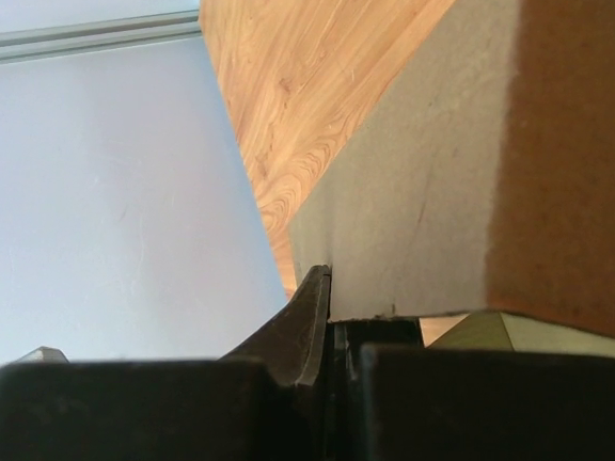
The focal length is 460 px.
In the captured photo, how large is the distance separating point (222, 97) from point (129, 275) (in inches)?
12.01

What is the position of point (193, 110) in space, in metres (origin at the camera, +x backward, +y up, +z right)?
(-0.759, 0.197, -0.185)

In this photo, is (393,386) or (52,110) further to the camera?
(52,110)

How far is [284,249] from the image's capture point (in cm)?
62.6

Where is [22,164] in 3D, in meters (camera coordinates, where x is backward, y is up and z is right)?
(-0.690, 0.096, -0.416)

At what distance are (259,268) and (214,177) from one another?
16.5cm

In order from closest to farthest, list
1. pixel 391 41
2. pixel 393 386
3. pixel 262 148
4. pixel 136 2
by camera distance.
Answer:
1. pixel 393 386
2. pixel 391 41
3. pixel 262 148
4. pixel 136 2

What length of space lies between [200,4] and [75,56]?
0.21 meters

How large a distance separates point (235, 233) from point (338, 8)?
0.50 meters

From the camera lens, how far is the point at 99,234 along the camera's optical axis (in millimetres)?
702

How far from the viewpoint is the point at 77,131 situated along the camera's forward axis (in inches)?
28.08

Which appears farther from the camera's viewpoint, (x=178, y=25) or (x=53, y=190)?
(x=178, y=25)

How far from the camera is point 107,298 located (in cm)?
69.3

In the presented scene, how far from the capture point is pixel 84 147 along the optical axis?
0.71m

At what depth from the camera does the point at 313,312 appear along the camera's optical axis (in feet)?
0.34

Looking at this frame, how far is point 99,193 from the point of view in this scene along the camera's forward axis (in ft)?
2.33

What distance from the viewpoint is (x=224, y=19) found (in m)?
0.57
